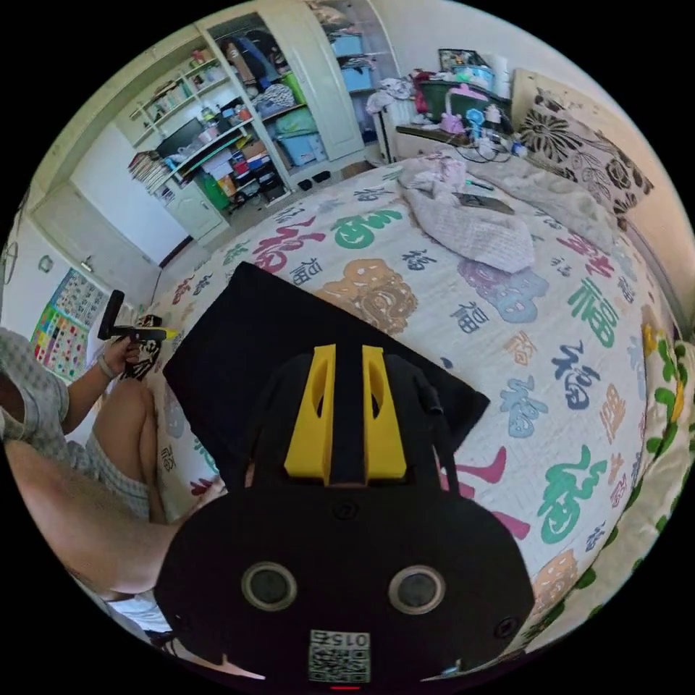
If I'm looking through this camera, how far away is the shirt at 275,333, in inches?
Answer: The shirt at 275,333 appears at a camera distance of 12.7 inches.
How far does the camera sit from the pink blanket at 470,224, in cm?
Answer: The distance from the camera to the pink blanket at 470,224 is 27.1 centimeters.
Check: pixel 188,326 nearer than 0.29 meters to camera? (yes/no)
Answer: no
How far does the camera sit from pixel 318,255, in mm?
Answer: Pixel 318,255 is at a depth of 380 millimeters.
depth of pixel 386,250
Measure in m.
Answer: The camera is separated from pixel 386,250 by 0.346 meters.
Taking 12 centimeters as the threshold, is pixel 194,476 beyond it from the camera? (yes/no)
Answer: yes
